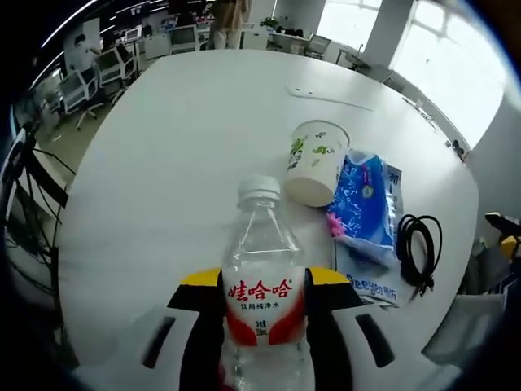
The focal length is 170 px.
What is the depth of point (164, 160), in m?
0.19
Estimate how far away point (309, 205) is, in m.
0.18
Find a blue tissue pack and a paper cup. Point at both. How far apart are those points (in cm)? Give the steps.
Blue tissue pack: at (362, 204), depth ≈ 17.1 cm
Paper cup: at (316, 162), depth ≈ 15.1 cm
Gap across the image ≈ 7.5 cm
Depth gap = 17.1 − 15.1 = 2.0 cm
Total distance = √(gap across the image² + depth gap²) = √(7.5² + 2.0²) = 7.8 cm
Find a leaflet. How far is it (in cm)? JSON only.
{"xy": [370, 281], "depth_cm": 13.2}
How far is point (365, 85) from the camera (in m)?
0.62
